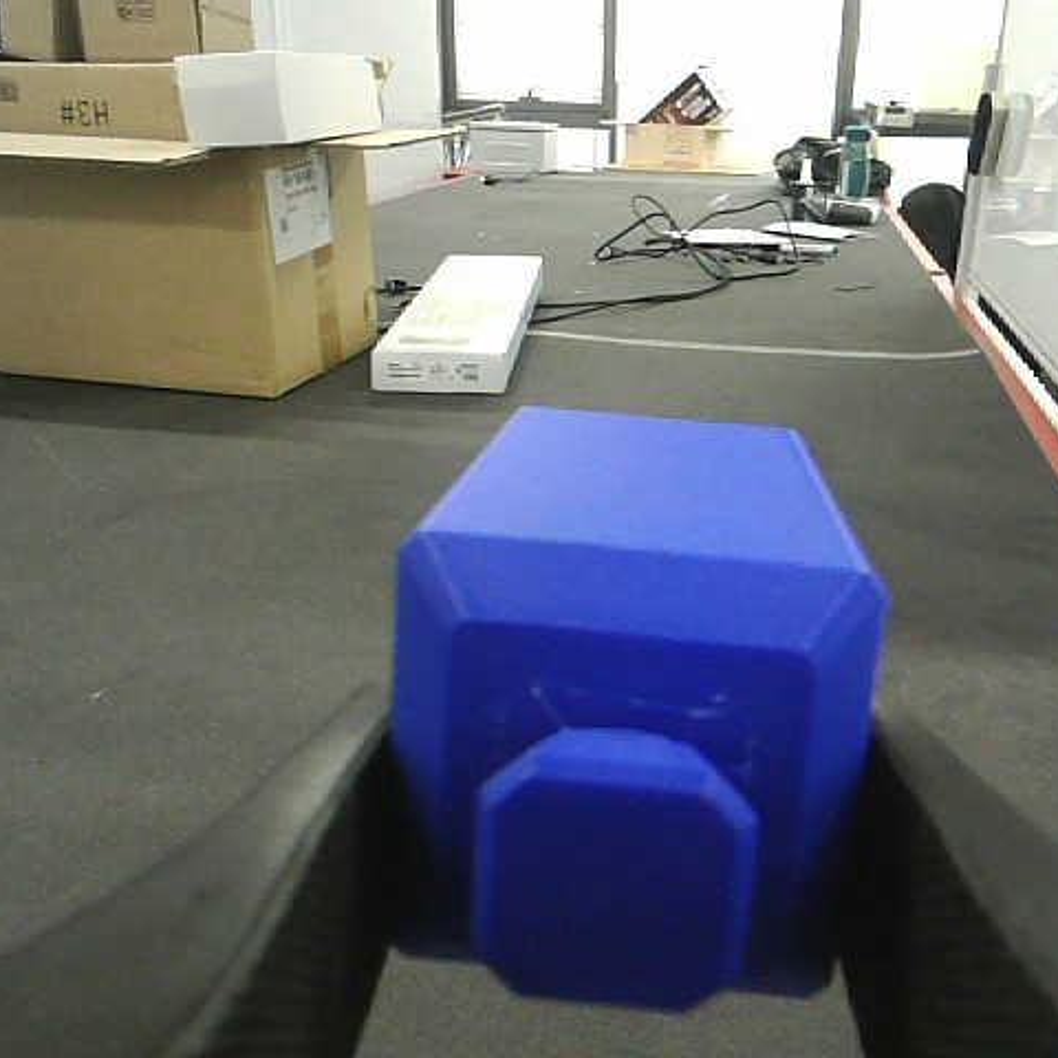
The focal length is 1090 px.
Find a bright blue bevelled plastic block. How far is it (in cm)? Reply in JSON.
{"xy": [642, 640], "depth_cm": 9.3}
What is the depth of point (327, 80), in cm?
101.9
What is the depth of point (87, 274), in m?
1.074
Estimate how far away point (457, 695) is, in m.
0.096
